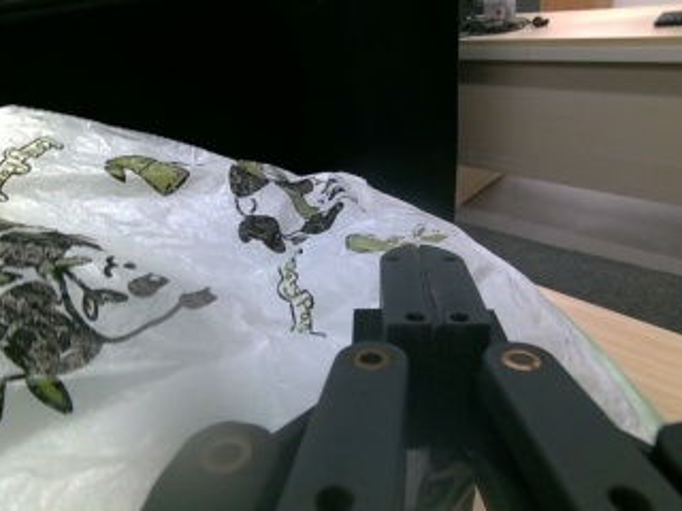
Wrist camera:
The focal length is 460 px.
- Is the point at (495, 116) more in the foreground than the point at (602, 433)?
(A) Yes
(B) No
- B
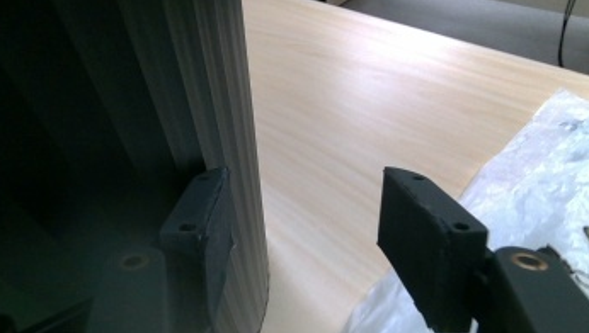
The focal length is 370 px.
- Is the point at (336, 95) more in the foreground than the plastic bag at (560, 157)?
(A) No
(B) Yes
- A
